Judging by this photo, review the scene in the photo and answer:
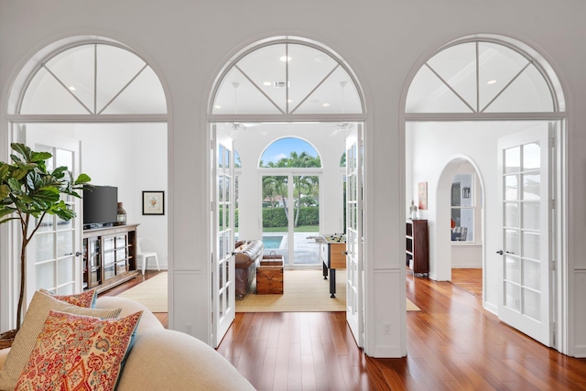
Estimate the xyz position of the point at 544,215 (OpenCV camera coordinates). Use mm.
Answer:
(2423, 194, 3242)

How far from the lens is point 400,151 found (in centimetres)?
304

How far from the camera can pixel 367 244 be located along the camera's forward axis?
10.0 feet

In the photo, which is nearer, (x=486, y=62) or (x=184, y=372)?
(x=184, y=372)

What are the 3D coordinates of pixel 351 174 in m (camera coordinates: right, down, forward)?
(0.65, -0.24, 3.76)

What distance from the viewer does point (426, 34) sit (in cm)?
303

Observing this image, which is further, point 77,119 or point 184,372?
point 77,119

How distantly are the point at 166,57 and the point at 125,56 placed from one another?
1.44 metres

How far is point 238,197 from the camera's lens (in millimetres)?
7887

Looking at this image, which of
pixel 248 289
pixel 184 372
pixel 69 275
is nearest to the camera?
pixel 184 372

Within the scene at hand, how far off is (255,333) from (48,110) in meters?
3.21

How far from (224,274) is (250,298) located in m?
1.47

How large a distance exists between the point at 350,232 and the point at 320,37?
6.72ft

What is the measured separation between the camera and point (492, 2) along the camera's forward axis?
304 cm

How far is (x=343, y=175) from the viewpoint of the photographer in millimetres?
7910

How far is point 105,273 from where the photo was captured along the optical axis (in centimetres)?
553

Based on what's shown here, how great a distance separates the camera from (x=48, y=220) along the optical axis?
344cm

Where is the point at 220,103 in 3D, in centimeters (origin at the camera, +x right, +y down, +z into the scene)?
(-135, -172, 625)

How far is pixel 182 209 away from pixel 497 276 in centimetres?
394

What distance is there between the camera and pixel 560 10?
10.1ft

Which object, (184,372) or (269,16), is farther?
(269,16)

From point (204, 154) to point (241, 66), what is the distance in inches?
86.7

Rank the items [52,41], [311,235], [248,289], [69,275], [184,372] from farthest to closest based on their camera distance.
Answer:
[311,235]
[248,289]
[69,275]
[52,41]
[184,372]
